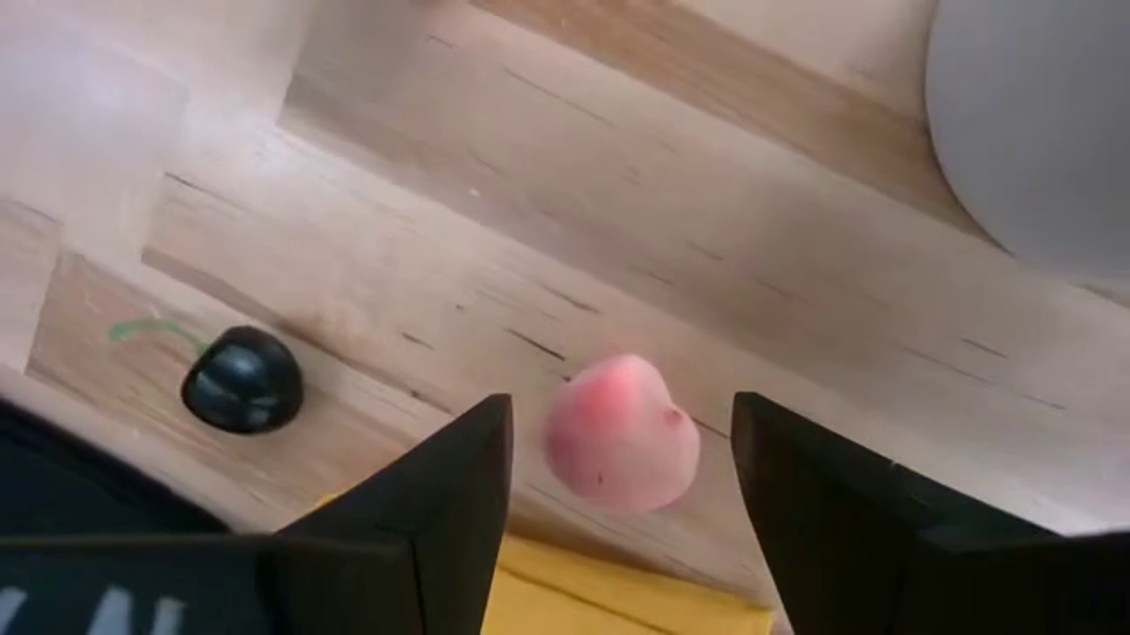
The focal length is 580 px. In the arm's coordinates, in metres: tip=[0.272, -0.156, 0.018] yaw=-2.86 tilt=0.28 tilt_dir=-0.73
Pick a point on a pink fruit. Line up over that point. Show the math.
Pink fruit: at (620, 434)
Going straight down, the gripper lands at: (634, 399)
Error right in the image: about -0.003 m
Error up in the image: about -0.006 m
Image right, in the arm's axes = (cos(yaw), sin(yaw)) = (cos(-2.86), sin(-2.86)) = (-0.961, -0.278)
Image up, in the arm's axes = (-sin(yaw), cos(yaw)) = (0.278, -0.961)
Move = error right * image right + error up * image up = -0.003 * (-0.961, -0.278) + (-0.006) * (0.278, -0.961) = (0.001, 0.007) m
Goal = tip + move = (0.272, -0.156) + (0.001, 0.007) = (0.273, -0.149) m
Distance to move = sqrt(0.001^2 + 0.007^2) = 0.007 m
Lined up already (within 0.02 m)? 0.007 < 0.02, so yes
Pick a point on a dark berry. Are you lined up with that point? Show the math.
Dark berry: at (242, 381)
Going straight down, the gripper lands at: (634, 399)
Error right in the image: about -0.088 m
Error up in the image: about 0.002 m
Image right, in the arm's axes = (cos(yaw), sin(yaw)) = (cos(-2.86), sin(-2.86)) = (-0.961, -0.278)
Image up, in the arm's axes = (-sin(yaw), cos(yaw)) = (0.278, -0.961)
Move = error right * image right + error up * image up = -0.088 * (-0.961, -0.278) + 0.002 * (0.278, -0.961) = (0.085, 0.023) m
Goal = tip + move = (0.272, -0.156) + (0.085, 0.023) = (0.357, -0.133) m
Distance to move = sqrt(0.085^2 + 0.023^2) = 0.088 m
Lined up (within 0.02 m)? 0.088 >= 0.02, so no
